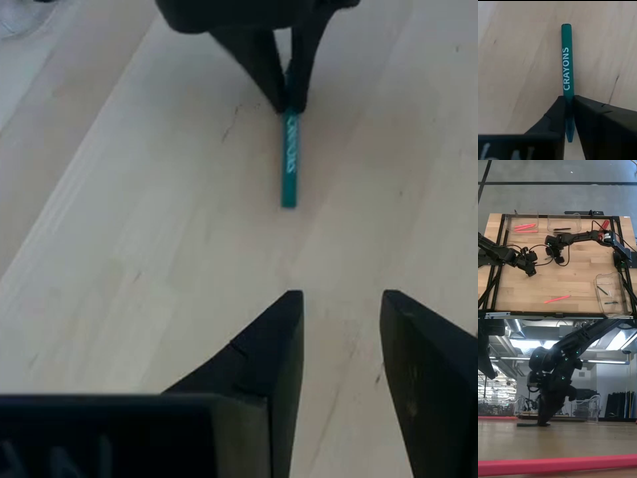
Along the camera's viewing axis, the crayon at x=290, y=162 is 23.5 cm out.
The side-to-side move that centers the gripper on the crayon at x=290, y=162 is 1.8 cm to the left.
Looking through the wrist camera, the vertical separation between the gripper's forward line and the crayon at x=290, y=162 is 1.7 cm up.
